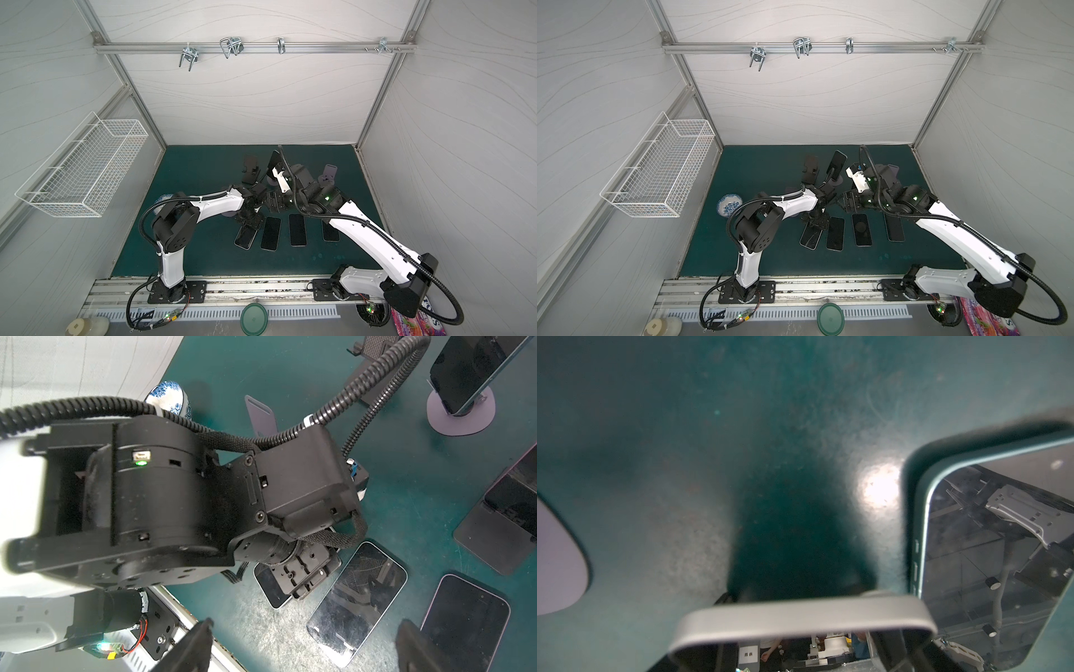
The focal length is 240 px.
[request] Find the real distance, not the image one, between the empty purple stand located at [261, 415] and point [442, 627]. Report lengths in inches. Just the number.
[reply] 13.0
[request] Find the real distance, not the image one, between point [295, 561] and point [255, 536]. Report lengths in inches. Just the number.
[reply] 3.9
[request] Find the real distance, not the image one, between point [377, 529] and point [343, 648]. Report lengths in inches. Just the number.
[reply] 6.1
[request] Find the real distance, not the image one, between point [313, 468] and point [521, 411]. Report lengths in inches. Just the number.
[reply] 13.4
